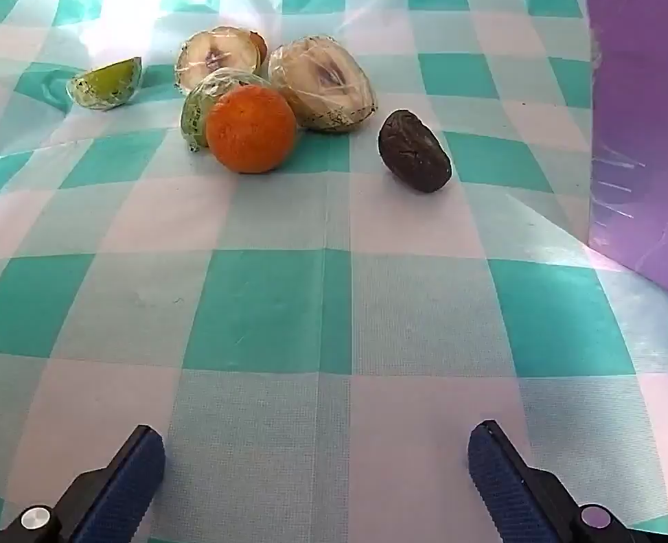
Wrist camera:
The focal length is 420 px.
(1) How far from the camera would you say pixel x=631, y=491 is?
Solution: around 3.9 in
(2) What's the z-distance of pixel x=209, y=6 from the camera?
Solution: around 12.4 in
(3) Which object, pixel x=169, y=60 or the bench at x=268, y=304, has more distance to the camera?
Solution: pixel x=169, y=60
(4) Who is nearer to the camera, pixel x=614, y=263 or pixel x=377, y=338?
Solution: pixel x=377, y=338
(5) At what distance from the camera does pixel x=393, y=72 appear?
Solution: around 11.9 in
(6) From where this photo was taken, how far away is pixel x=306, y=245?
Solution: around 6.8 in
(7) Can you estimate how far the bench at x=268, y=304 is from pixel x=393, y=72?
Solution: around 9.3 in
